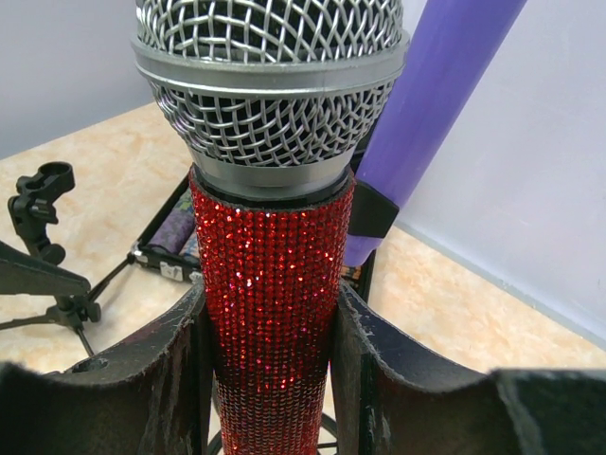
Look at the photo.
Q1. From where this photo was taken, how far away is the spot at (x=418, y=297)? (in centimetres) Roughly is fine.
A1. 56 centimetres.

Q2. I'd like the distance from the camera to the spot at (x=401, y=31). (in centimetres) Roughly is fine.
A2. 8 centimetres.

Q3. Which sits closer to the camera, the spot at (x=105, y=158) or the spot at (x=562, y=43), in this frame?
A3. The spot at (x=562, y=43).

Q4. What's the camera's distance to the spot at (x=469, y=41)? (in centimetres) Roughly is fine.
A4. 16 centimetres.

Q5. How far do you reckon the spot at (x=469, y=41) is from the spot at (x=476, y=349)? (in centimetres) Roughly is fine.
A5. 44 centimetres.

